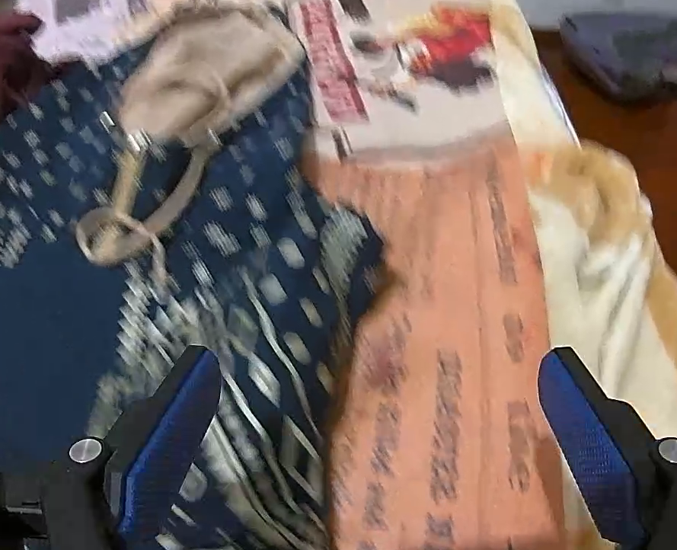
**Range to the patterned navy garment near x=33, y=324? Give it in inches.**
10.3

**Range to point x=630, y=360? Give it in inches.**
8.4

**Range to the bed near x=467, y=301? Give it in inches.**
8.7

